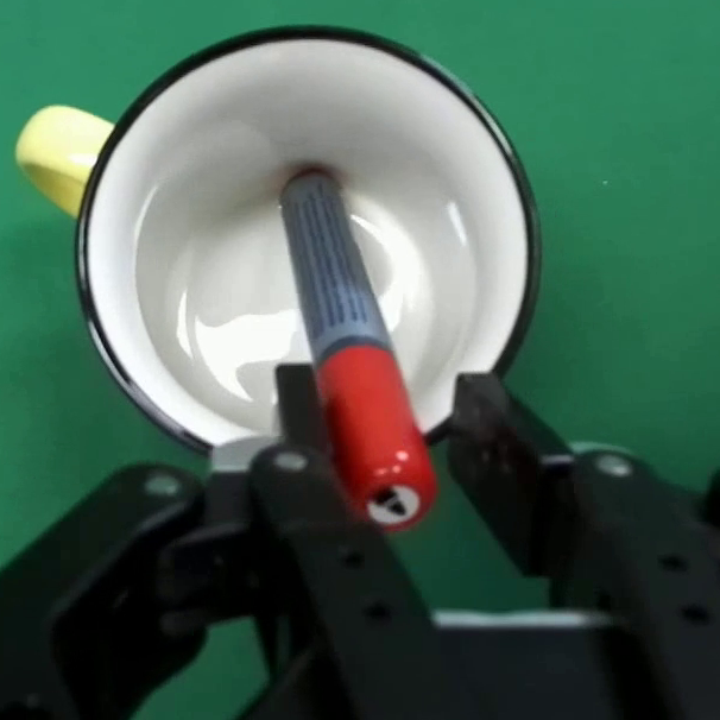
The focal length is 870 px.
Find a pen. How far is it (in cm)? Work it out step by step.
Pixel: (349, 327)
Endpoints: (311, 363), (389, 338)
Apparent size = sqrt((389 - 311)^2 + (363 - 338)^2) = 82 px
True size: about 1.6 cm
Distance from the camera = focal length * true size / apparent size = 870 * 1.6 / 82 = 17.0 cm
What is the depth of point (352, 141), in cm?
20.4
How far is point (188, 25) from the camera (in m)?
0.28
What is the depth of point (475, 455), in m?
0.16
